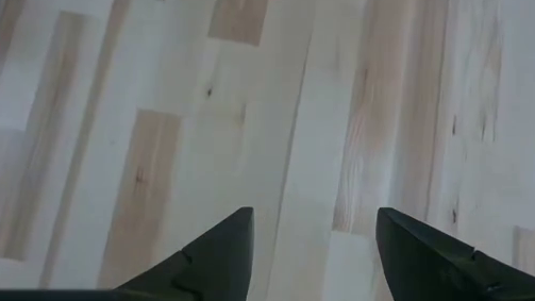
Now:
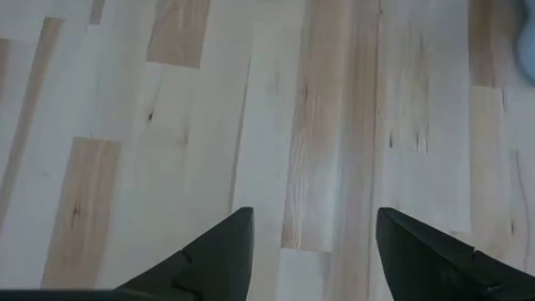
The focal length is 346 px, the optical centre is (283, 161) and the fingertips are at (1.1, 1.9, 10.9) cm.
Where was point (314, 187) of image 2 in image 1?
[369, 170]
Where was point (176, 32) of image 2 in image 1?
[237, 8]
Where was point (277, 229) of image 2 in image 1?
[328, 211]
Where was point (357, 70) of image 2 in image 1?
[422, 51]
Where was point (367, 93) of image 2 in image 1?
[431, 75]
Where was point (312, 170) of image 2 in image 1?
[368, 152]
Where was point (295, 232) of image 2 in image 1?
[347, 215]
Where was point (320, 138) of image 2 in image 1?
[378, 121]
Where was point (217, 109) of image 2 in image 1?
[275, 87]
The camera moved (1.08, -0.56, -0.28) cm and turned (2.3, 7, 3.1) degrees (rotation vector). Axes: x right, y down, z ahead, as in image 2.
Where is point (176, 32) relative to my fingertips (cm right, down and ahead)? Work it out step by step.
Same point in image 1: (237, 8)
Lens distortion: small, but the point shifts too little to triangulate reliably
Estimated depth ≈ 30.7 cm
Right of the camera = (x - centre x) * depth / focal length = (176 - 283) * 30.7 / 346 = -9.5 cm
Down from the camera = (y - centre y) * depth / focal length = (32 - 161) * 30.7 / 346 = -11.4 cm
Offset = (right, down, depth) - fingertips = (-9.5, -11.4, 30.7) - (1.1, 1.9, 10.9) = (-10.6, -13.3, 19.8) cm
Between the fingers? no
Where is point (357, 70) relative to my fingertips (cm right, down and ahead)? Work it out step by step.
Same point in image 1: (422, 51)
Lens distortion: small, but the point shifts too little to triangulate reliably
Estimated depth ≈ 32.9 cm
Right of the camera = (x - centre x) * depth / focal length = (357 - 283) * 32.9 / 346 = 7.0 cm
Down from the camera = (y - centre y) * depth / focal length = (70 - 161) * 32.9 / 346 = -8.7 cm
Offset = (right, down, depth) - fingertips = (7.0, -8.7, 32.9) - (1.1, 1.9, 10.9) = (5.9, -10.6, 22.0) cm
Between the fingers? no
